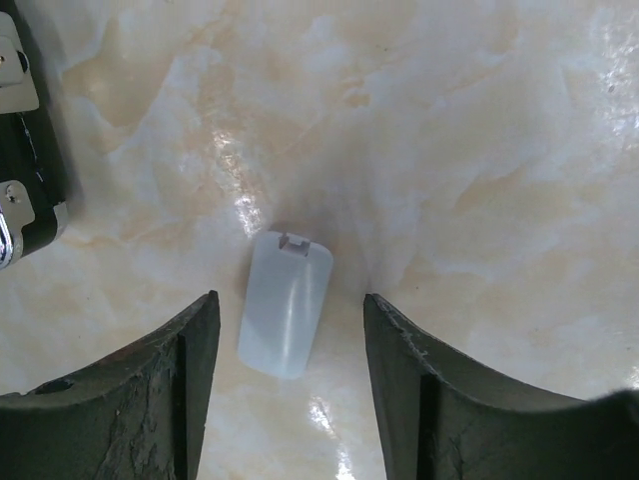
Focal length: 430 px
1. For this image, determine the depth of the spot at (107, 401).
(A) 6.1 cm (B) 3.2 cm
(A) 6.1 cm
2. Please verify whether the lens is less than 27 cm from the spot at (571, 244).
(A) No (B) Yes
(B) Yes
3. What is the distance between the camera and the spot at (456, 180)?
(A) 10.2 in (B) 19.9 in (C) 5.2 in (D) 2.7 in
(C) 5.2 in
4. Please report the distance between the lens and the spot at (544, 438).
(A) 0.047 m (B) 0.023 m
(A) 0.047 m
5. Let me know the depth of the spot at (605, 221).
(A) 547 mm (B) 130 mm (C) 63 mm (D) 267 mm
(B) 130 mm
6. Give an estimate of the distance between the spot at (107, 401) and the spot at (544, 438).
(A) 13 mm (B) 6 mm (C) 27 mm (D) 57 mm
(D) 57 mm
